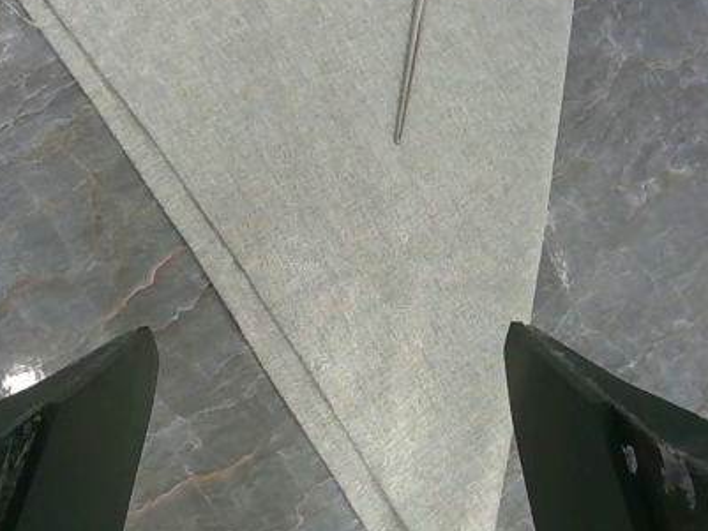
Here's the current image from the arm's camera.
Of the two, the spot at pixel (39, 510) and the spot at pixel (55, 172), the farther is the spot at pixel (55, 172).
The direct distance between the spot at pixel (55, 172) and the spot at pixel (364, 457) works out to 20.1 centimetres.
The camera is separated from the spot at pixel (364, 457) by 34.4 centimetres.
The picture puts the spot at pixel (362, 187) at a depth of 35.5 centimetres.
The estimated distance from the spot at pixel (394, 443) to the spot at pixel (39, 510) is 27.1 centimetres.
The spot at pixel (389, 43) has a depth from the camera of 36.6 centimetres.
